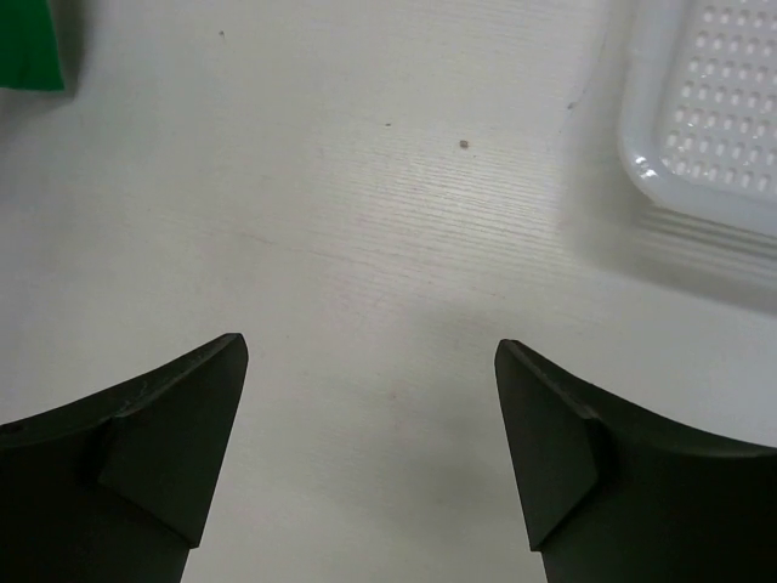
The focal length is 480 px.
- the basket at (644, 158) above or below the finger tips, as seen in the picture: Above
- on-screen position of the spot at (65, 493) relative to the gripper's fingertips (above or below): Below
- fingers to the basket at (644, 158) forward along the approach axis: 4 inches
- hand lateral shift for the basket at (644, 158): Right: 5 inches
